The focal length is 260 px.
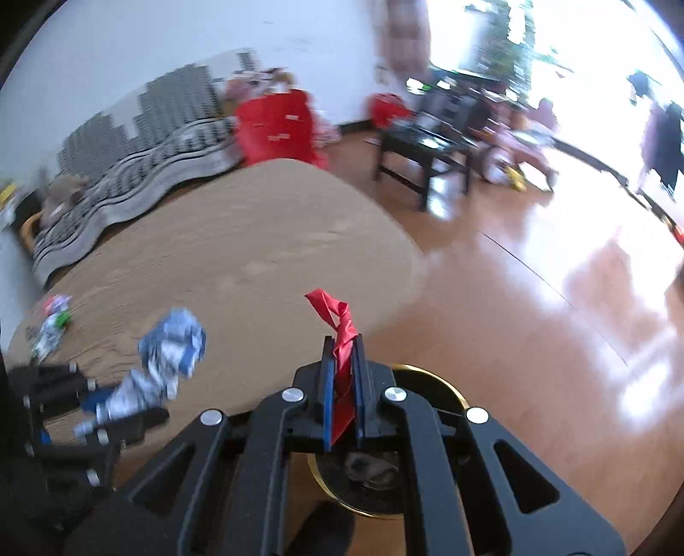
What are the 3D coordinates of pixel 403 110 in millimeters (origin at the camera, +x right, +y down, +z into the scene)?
(507, -1436, 1852)

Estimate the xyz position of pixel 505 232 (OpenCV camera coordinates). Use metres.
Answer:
(0.715, -0.209, 0.987)

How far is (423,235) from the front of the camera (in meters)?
1.010

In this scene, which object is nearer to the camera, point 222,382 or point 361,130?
point 222,382

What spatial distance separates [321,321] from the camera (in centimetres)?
25.1

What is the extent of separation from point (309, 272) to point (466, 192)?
121.6 cm

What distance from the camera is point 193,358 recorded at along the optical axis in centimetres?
12.4

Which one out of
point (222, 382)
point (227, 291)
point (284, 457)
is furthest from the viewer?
point (227, 291)

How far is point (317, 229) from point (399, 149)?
993 millimetres

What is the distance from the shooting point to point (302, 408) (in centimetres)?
7.2

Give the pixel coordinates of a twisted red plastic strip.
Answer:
(338, 317)

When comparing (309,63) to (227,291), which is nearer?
(227,291)

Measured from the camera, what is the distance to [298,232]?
0.353 metres

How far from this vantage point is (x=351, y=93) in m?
1.817

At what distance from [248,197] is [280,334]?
31.0 cm

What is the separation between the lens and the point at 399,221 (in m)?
1.086

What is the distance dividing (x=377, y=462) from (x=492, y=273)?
0.735m

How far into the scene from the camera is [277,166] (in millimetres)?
540
